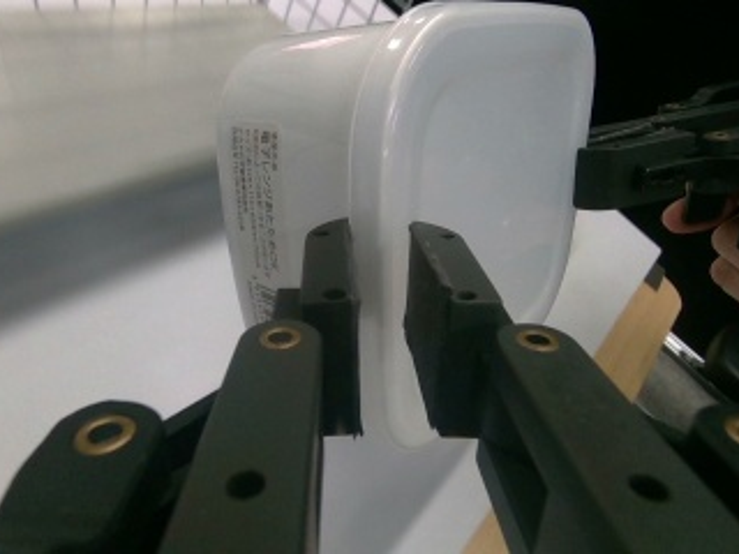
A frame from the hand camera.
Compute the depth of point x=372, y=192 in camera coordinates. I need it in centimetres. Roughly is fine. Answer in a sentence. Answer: Point x=372, y=192 is at a depth of 11 centimetres.
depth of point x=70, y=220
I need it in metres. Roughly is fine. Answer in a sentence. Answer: Looking through the camera, point x=70, y=220 is about 0.24 metres away.
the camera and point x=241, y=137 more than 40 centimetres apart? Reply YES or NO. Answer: NO
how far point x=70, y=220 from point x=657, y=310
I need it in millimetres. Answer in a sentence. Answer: The distance separating point x=70, y=220 and point x=657, y=310 is roughly 444 millimetres.
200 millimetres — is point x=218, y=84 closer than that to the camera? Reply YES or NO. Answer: NO
